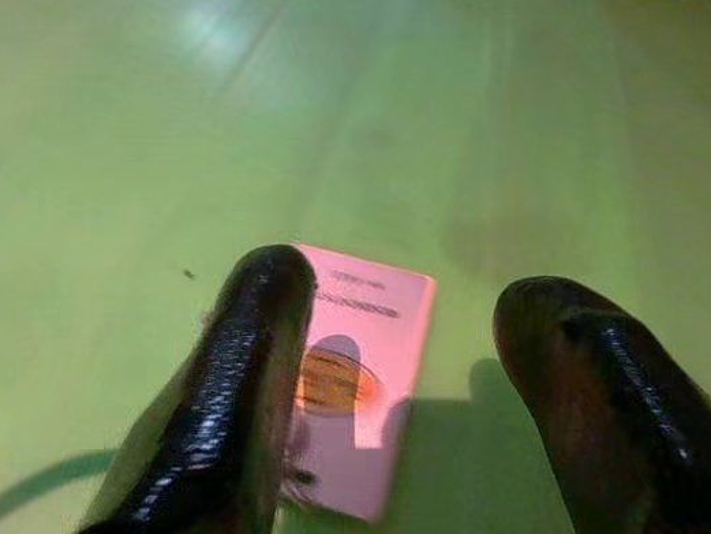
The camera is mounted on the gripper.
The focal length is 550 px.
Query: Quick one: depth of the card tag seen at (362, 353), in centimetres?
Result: 17.2 centimetres
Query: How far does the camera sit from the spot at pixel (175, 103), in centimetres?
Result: 24.3 centimetres
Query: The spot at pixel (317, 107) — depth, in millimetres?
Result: 248 millimetres
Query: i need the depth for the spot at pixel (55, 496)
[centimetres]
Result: 14.5 centimetres
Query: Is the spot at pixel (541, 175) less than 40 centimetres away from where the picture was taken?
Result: Yes
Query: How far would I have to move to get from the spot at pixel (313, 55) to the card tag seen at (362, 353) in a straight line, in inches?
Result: 6.6 inches
